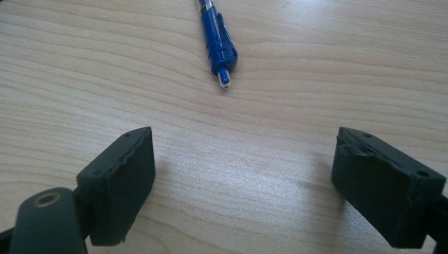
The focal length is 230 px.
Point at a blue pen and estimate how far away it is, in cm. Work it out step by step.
Location: (218, 44)
Endpoints: (206, 45), (231, 39)
Span in pixels = √((231 - 206)² + (45 - 39)²) = 26 px
Actual span ≈ 1.5 cm
Distance from the camera = focal length × actual span / span in pixels = 230 × 1.5 / 26 = 13.3 cm
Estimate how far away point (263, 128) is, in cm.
11.4
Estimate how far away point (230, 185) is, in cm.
10.2
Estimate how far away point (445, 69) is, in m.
0.133
